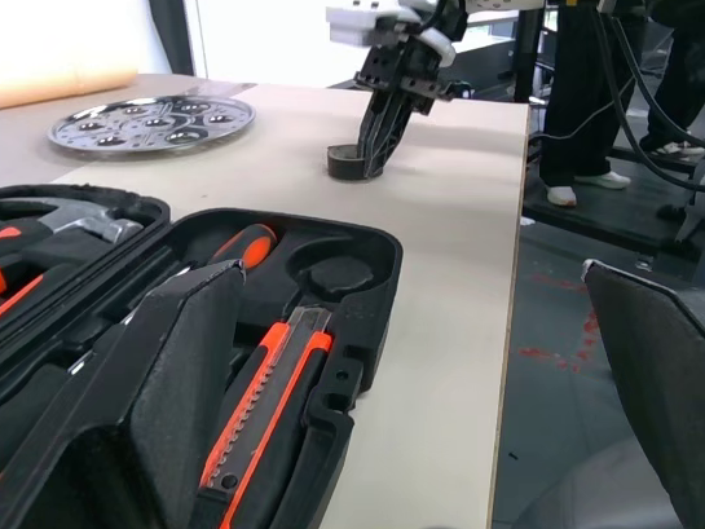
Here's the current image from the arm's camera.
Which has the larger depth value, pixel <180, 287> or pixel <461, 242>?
pixel <461, 242>
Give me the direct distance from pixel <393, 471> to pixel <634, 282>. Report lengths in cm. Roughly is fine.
13
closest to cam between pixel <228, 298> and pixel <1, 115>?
pixel <228, 298>
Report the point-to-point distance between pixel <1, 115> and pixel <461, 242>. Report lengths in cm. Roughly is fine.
56
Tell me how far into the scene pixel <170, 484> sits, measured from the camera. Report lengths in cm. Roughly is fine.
7
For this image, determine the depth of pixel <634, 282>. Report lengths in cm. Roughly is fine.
9
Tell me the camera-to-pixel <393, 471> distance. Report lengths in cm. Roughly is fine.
19
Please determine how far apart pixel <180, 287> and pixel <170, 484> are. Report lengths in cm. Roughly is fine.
3
